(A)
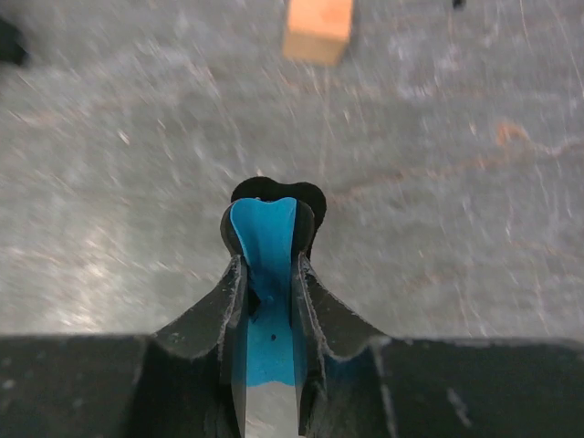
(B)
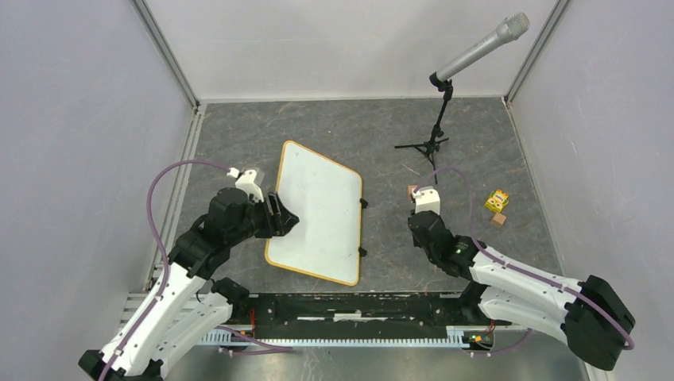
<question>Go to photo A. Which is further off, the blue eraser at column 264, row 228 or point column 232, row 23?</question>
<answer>The more distant is point column 232, row 23.</answer>
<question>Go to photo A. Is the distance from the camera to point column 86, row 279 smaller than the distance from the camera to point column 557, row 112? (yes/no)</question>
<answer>Yes</answer>
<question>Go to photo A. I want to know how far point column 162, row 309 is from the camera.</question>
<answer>Looks like 19.6 cm.</answer>
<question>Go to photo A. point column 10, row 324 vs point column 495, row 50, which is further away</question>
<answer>I'd go with point column 495, row 50.</answer>
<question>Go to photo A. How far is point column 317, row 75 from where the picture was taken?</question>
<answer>Looks like 21.6 cm.</answer>
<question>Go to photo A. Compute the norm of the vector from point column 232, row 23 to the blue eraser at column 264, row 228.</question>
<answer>~13.6 cm</answer>
